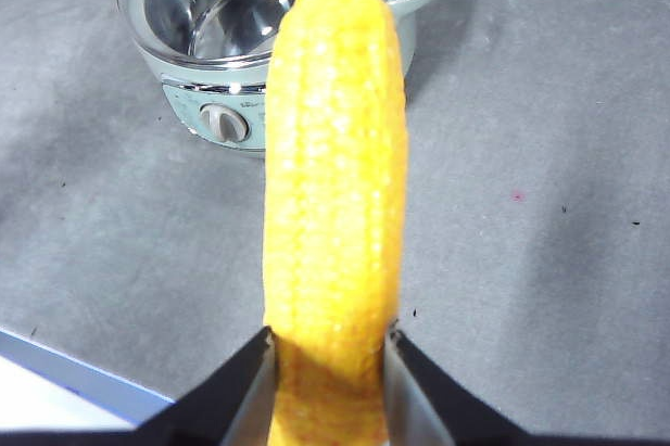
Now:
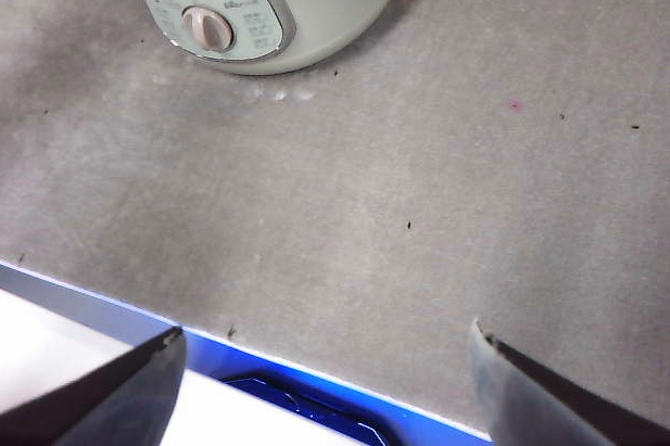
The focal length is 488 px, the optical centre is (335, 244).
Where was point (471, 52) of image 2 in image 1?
[475, 142]
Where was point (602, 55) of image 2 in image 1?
[602, 150]
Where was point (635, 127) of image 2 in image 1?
[636, 223]
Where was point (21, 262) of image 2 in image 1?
[33, 335]
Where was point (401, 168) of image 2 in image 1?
[407, 255]
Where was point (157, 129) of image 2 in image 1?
[172, 206]
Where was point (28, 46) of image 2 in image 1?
[49, 118]
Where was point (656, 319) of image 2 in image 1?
[658, 421]
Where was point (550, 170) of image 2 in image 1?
[552, 264]
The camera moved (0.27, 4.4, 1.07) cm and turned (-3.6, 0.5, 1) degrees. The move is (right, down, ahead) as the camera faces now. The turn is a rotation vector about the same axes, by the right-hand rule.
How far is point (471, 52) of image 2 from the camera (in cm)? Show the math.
Same point in image 1: (475, 142)
Lens distortion: small
Corrected for the turn = (475, 142) rotated by (3.6, -0.5, -1) degrees = (470, 107)
Shift in y = 107 − 52 = 55 px
Pixels from centre = 107 − 244 = -137 px
Depth = (focal length × move down − pixels from centre × move ahead) ÷ shift = (488 × 4.4 − (-137) × 1.07) ÷ 55 = (2147.2 − (-146.59)) ÷ 55 = 2293.79 ÷ 55 = 41.7 cm
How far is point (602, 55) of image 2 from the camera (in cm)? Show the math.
Same point in image 1: (602, 150)
Lens distortion: small
Corrected for the turn = (602, 150) rotated by (3.6, -0.5, -1) degrees = (598, 114)
Shift in y = 114 − 55 = 59 px
Pixels from centre = 114 − 244 = -130 px
Depth = (focal length × move down − pixels from centre × move ahead) ÷ shift = (488 × 4.4 − (-130) × 1.07) ÷ 59 = (2147.2 − (-139.1)) ÷ 59 = 2286.3 ÷ 59 = 38.8 cm
